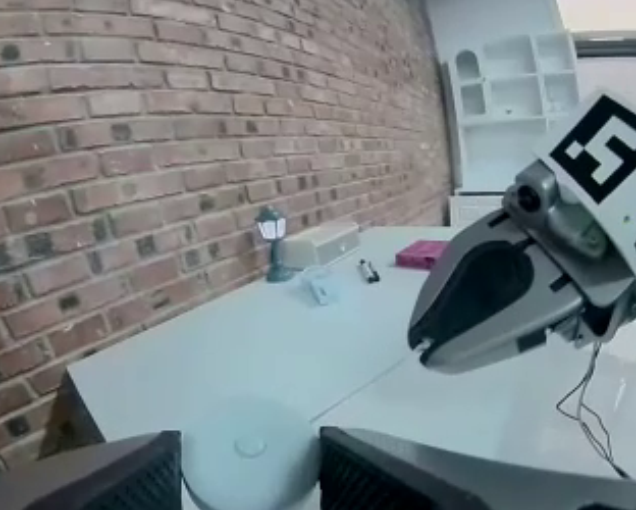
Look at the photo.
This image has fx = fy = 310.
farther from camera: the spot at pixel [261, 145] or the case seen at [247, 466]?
The spot at pixel [261, 145].
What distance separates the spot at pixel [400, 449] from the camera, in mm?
About 73 mm.
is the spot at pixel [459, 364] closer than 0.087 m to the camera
No.
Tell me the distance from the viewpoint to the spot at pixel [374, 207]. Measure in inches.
About 55.6 in.
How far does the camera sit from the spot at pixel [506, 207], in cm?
About 21.1 cm.
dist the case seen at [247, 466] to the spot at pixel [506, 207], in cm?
About 22.5 cm.
